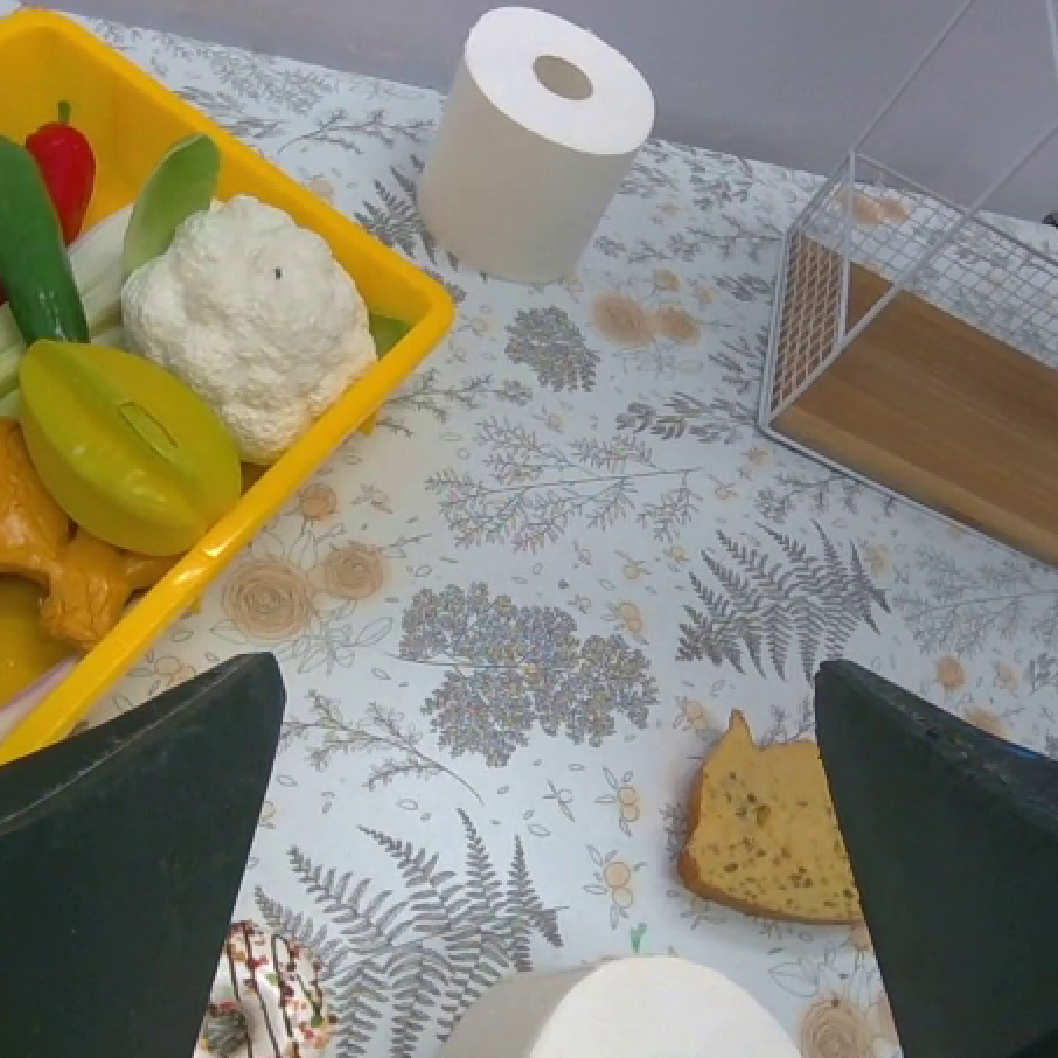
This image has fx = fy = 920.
> If this picture were rotated 180 degrees, would the cauliflower end up to the left or right of the white roll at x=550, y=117?
right
> If the sprinkled donut drifted to the left in the image and the white roll didn't move, would the two get closer horizontally?
no
